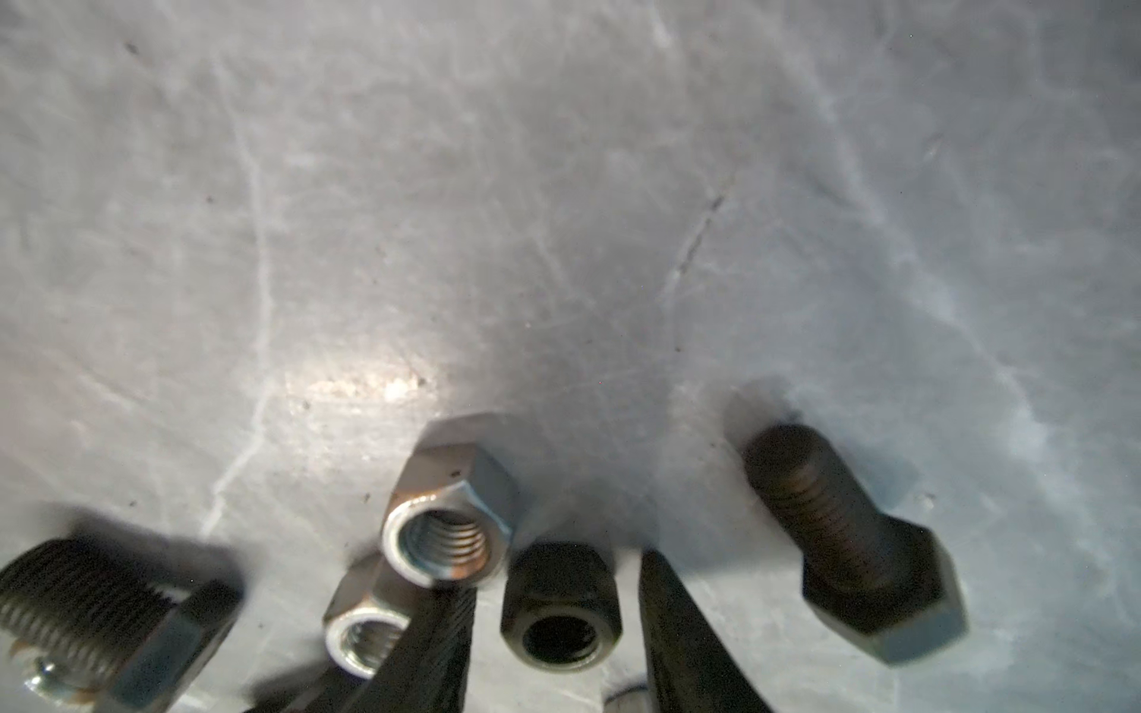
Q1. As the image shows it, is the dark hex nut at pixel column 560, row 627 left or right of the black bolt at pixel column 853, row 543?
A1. left

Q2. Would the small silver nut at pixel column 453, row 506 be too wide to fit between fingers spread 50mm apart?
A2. no

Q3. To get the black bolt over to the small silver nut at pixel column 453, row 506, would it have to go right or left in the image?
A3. left

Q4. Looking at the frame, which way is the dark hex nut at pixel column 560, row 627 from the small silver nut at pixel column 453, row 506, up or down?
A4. down

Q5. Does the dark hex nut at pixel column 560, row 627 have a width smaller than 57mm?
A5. yes

